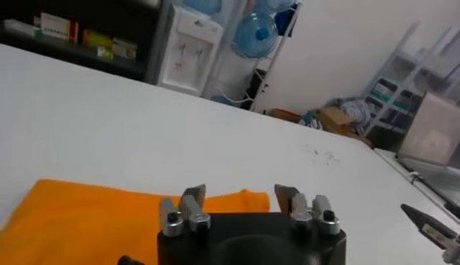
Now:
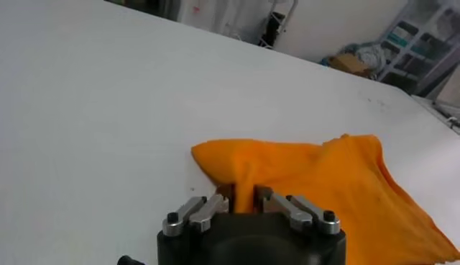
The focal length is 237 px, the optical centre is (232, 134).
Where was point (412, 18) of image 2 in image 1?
[390, 76]
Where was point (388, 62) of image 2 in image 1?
[373, 115]
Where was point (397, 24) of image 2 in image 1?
[378, 81]
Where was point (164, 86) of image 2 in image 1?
[51, 134]
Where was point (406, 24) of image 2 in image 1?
[386, 82]
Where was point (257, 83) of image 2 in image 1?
[176, 133]
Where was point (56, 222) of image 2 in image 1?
out of view
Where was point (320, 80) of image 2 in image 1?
[261, 131]
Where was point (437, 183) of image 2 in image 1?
[368, 246]
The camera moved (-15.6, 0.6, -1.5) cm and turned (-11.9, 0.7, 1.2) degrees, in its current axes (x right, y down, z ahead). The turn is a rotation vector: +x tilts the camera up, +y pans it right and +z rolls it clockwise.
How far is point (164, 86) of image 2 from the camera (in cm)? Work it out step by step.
Same point in image 1: (51, 134)
Lens distortion: small
Corrected for the turn = (51, 134) rotated by (11.9, -0.7, -1.2) degrees = (42, 88)
Disparity in x = 42 - 164 = -122 px
Pixels from centre = 42 - 232 = -190 px
Depth = (focal length × move right - pixels from centre × move ahead) / disparity = (237 × (-15.6) - (-190) × (-1.5)) / (-122) = (-3697.2 - 285) / (-122) = -3982.2 / (-122) = 32.6 cm
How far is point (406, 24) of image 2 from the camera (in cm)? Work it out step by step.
Same point in image 1: (386, 82)
Lens distortion: small
Corrected for the turn = (386, 82) rotated by (11.9, -0.7, -1.2) degrees = (391, 24)
Disparity in x = 391 - 406 = -15 px
Pixels from centre = 391 - 232 = 159 px
Depth = (focal length × move right - pixels from centre × move ahead) / disparity = (237 × (-15.6) - 159 × (-1.5)) / (-15) = (-3697.2 - (-238.5)) / (-15) = -3458.7 / (-15) = 230.6 cm
